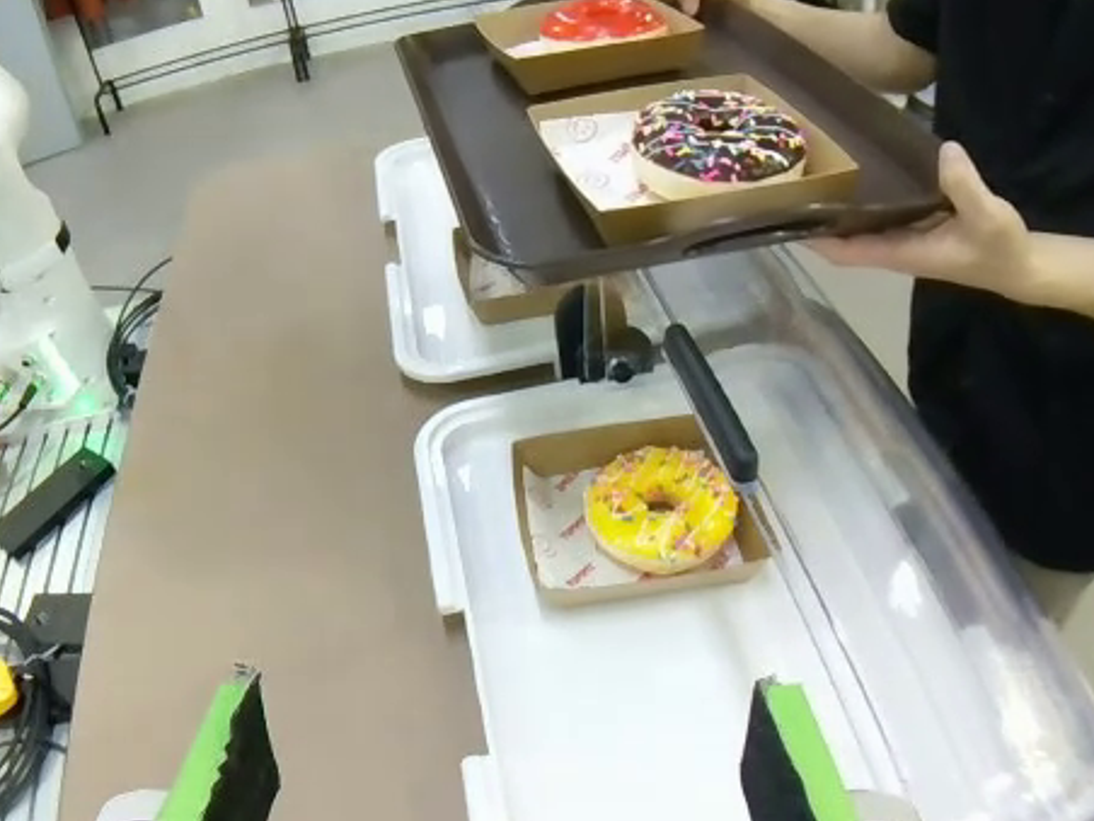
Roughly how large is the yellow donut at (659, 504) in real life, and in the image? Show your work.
Physical size ~ 9.3 cm
Edge pixels: (586, 511), (736, 511)
Size in pixels = 736 - 586 = 150 px
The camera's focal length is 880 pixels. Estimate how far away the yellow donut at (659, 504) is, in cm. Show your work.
Depth = focal length * physical size / size in pixels = 880 * 9.3 / 150 = 54.6 cm
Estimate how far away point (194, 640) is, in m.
0.556
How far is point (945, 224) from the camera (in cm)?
40.1
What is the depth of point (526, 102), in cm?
56.5
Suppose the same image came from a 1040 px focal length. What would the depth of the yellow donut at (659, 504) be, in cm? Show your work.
Depth = focal length * physical size / size in pixels = 1040 * 9.3 / 150 = 64.5 cm
